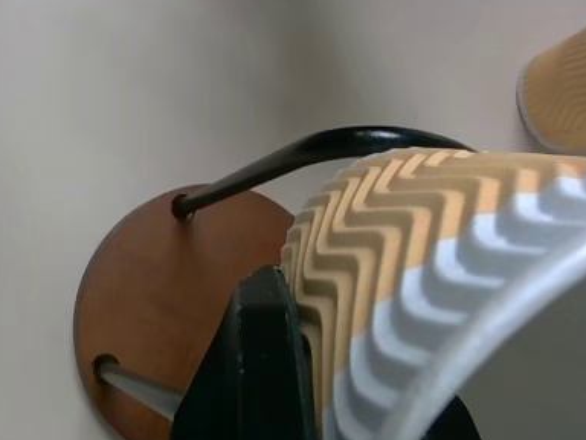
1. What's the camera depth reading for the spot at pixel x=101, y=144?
Depth: 222 millimetres.
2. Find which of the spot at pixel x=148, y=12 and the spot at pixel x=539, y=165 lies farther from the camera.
the spot at pixel x=148, y=12
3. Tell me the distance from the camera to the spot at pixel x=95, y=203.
Depth: 219 millimetres.
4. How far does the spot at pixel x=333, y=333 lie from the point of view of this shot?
Looks like 68 millimetres.
